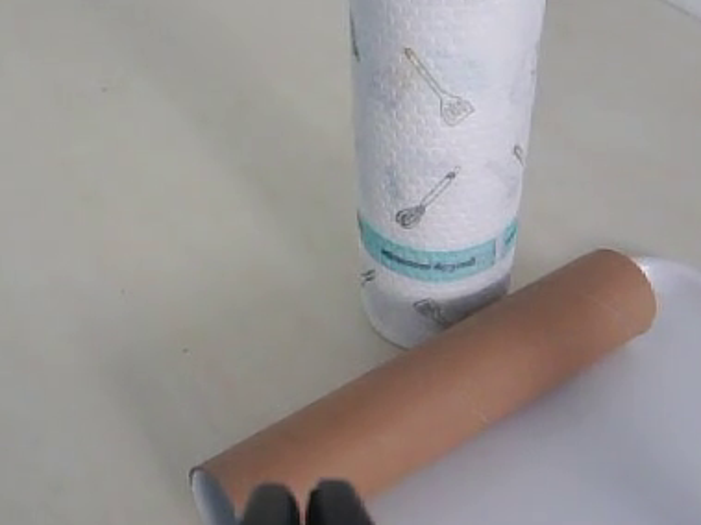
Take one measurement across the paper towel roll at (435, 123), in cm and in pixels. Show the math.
True size ≈ 7.8 cm
Opposite edges: (354, 123), (529, 123)
Apparent size = 529 - 354 = 175 px
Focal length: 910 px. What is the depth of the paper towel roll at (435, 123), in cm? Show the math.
Distance from the camera = focal length * true size / apparent size = 910 * 7.8 / 175 = 40.6 cm
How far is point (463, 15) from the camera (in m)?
0.350
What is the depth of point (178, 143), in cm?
64.5
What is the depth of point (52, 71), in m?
0.720
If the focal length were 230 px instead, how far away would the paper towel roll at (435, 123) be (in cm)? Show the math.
Distance from the camera = focal length * true size / apparent size = 230 * 7.8 / 175 = 10.3 cm
